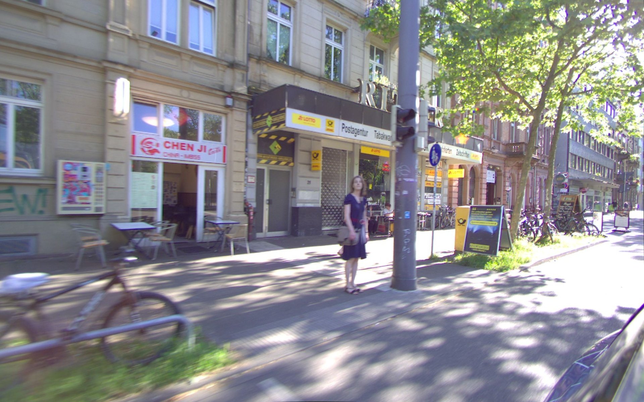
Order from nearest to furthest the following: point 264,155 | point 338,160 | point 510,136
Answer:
point 264,155
point 338,160
point 510,136

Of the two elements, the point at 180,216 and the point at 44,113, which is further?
the point at 180,216

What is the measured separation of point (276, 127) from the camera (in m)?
9.04

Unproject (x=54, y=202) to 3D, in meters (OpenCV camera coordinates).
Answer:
(-5.63, 0.10, 7.12)

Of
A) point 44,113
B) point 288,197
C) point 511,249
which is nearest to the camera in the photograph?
point 44,113

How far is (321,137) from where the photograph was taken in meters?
11.8

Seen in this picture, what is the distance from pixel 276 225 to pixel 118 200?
15.6ft

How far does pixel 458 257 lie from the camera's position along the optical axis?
8.71 m

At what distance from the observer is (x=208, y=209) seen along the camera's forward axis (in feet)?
32.8

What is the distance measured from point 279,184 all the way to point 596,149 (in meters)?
44.2

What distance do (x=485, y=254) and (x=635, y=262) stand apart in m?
3.79

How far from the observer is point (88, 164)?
7.27 metres

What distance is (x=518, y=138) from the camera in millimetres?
23918

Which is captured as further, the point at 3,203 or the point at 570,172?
the point at 570,172

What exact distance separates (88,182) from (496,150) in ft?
69.8

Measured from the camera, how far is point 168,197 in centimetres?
1301

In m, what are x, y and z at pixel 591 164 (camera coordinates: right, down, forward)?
(31.19, -3.58, 37.99)

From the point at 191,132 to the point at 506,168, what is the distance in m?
20.2

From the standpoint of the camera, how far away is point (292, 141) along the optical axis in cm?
1133

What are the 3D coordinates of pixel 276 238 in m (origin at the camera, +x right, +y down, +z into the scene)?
(-1.32, 1.26, 10.58)

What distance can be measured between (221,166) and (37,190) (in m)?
4.13

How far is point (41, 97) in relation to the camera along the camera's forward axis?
23.0 ft

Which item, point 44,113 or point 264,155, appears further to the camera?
point 264,155
